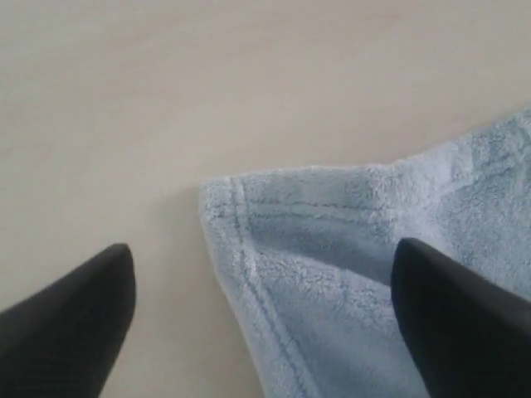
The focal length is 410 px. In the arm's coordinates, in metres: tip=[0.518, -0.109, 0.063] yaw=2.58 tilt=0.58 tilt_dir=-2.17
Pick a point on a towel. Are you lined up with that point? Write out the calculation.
Towel: pixel (303, 240)
Spot straight below the gripper: (262, 282)
Offset right in the picture ≈ 0.019 m
Offset up in the picture ≈ 0.020 m
Picture right, in the arm's axes = (cos(yaw), sin(yaw)) = (cos(2.58), sin(2.58)) = (-0.846, 0.533)
Picture up, in the arm's axes = (-sin(yaw), cos(yaw)) = (-0.533, -0.846)
Move = offset right × picture right + offset up × picture up = 0.019 × (-0.846, 0.533) + 0.020 × (-0.533, -0.846) = (-0.027, -0.007) m
Target = tip + move = (0.518, -0.109) + (-0.027, -0.007) = (0.491, -0.116) m
Length of the move = √((-0.027)² + (-0.007)²) = 0.028 m
Lined up (within 0.02 m)? 0.028 ≥ 0.02, so no
